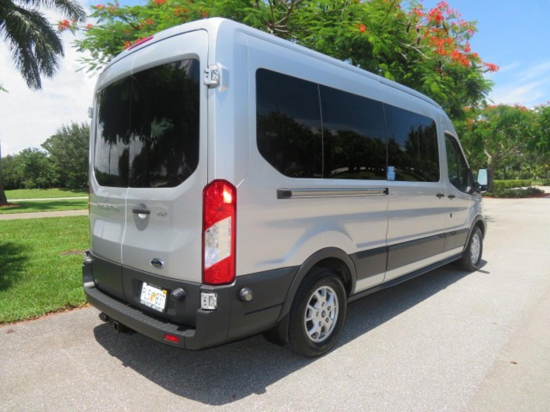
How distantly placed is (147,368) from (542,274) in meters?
6.00

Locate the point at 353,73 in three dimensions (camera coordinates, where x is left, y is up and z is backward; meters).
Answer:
(-0.73, 1.23, -3.63)

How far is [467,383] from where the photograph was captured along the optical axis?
2.88 meters

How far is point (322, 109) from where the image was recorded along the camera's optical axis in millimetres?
3209

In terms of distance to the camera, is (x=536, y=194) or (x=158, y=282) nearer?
(x=158, y=282)

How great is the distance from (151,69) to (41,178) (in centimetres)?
5265

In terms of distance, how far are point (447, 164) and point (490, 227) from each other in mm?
8374

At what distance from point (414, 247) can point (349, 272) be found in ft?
4.35

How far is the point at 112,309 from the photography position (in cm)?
303

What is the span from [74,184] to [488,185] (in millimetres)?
47764

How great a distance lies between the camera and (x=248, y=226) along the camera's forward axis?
2.60 meters

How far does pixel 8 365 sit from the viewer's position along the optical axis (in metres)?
3.13

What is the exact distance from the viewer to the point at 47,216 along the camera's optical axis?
537 inches

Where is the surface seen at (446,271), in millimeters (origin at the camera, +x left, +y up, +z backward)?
(-2745, -1056, -6270)

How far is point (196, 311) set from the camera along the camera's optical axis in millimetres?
2525

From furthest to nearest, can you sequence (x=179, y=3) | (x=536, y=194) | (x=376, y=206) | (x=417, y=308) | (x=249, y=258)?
(x=536, y=194), (x=179, y=3), (x=417, y=308), (x=376, y=206), (x=249, y=258)

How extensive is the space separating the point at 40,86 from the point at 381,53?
17.9 meters

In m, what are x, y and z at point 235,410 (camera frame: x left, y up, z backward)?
(0.25, -1.33, -2.54)

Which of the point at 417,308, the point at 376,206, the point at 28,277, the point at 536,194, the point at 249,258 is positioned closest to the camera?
the point at 249,258

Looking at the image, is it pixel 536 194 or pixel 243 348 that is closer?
pixel 243 348

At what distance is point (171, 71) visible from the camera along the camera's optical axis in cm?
275

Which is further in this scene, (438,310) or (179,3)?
(179,3)

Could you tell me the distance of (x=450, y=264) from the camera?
659 cm
